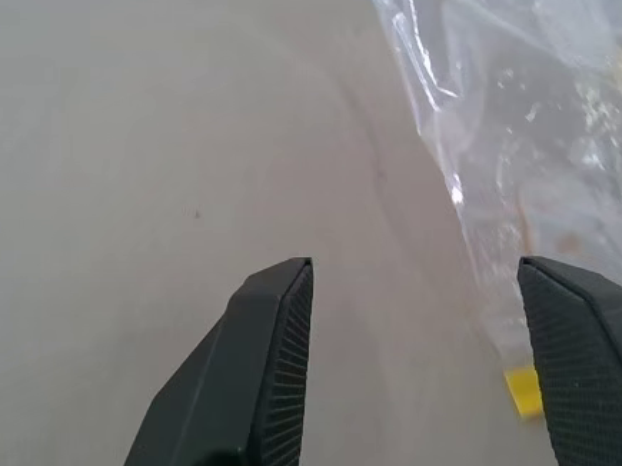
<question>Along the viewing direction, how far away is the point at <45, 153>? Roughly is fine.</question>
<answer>14 centimeters.</answer>
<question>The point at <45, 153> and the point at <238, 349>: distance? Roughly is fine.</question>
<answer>10 centimeters.</answer>
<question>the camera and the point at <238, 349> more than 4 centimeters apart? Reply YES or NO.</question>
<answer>YES.</answer>
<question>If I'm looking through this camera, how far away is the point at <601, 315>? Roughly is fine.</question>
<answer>7 centimeters.</answer>
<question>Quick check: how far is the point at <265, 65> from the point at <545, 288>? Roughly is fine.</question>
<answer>11 centimeters.</answer>
